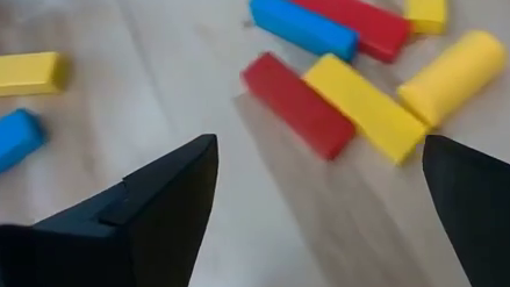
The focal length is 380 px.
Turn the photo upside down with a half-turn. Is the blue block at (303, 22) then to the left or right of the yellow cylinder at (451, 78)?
right
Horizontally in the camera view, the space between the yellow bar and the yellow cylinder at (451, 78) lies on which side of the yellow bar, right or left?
right
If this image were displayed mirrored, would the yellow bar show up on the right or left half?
left
